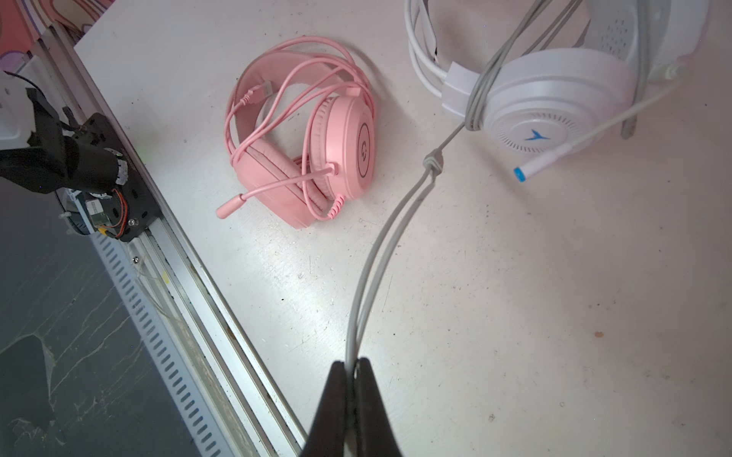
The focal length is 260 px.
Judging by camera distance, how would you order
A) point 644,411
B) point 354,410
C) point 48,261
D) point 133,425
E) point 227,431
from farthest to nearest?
1. point 48,261
2. point 133,425
3. point 227,431
4. point 644,411
5. point 354,410

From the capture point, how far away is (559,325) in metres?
0.270

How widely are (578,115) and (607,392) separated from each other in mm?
264

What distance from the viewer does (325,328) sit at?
316 mm

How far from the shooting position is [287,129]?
350mm

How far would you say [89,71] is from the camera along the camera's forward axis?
429 millimetres

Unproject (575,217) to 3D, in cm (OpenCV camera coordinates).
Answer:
(24.3, -1.0, 27.7)

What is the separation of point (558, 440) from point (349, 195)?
0.316 metres

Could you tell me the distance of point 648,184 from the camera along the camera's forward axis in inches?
10.52

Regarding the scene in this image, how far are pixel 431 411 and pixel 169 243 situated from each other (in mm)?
397

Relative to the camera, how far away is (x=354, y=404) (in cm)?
7.7

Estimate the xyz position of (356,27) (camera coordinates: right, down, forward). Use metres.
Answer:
(0.007, -0.253, 0.345)

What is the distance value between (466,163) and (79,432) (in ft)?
2.060

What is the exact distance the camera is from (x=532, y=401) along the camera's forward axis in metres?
0.268

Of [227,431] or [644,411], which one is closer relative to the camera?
[644,411]

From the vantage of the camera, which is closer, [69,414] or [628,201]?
[628,201]

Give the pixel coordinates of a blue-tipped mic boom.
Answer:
(518,174)

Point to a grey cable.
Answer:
[385, 258]

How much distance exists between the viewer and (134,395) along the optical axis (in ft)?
1.154
